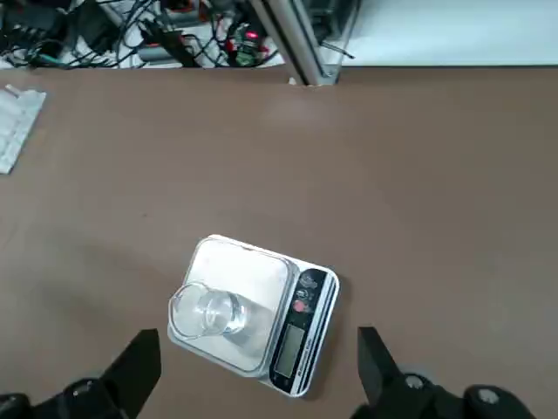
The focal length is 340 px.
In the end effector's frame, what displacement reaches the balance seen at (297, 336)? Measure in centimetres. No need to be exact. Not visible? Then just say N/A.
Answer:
Roughly 3 centimetres to the right, 11 centimetres down and 22 centimetres forward.
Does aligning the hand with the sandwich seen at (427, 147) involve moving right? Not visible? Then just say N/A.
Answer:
N/A
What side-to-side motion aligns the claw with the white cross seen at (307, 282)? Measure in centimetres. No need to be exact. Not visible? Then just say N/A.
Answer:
N/A
